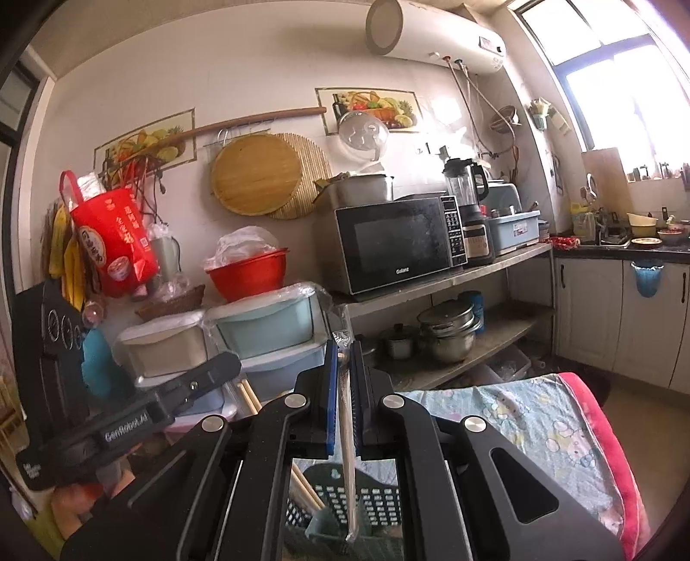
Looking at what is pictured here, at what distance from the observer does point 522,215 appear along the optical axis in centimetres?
101.7

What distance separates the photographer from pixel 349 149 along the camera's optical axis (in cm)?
110.9

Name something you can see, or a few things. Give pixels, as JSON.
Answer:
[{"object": "long plastic-wrapped metal spoon", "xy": [347, 432]}]

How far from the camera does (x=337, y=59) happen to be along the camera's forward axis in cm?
105.0

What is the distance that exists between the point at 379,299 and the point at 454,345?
14.90 inches

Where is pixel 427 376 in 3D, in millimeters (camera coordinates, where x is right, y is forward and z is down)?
(313, 902, 343)

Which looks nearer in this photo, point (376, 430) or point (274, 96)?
point (376, 430)

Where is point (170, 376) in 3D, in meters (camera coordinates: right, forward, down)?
(-0.553, 0.681, 0.298)

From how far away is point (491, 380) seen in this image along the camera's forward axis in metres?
0.947

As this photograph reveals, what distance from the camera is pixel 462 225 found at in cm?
91.7

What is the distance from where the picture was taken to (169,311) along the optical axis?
2.285 ft

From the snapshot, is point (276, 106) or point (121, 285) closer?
point (121, 285)

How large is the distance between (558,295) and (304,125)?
1.533 m

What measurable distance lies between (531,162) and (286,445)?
184.4cm

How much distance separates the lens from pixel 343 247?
0.760 metres

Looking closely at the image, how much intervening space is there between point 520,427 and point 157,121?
166.0cm

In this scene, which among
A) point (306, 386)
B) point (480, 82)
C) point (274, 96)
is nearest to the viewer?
point (306, 386)

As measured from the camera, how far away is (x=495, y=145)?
1332mm
